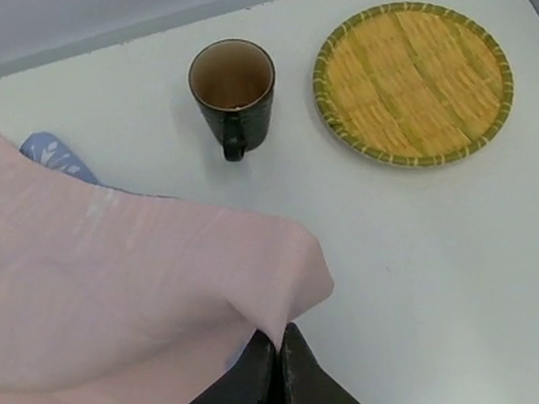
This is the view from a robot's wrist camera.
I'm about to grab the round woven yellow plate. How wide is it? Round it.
7 inches

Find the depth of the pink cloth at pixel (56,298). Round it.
16 inches

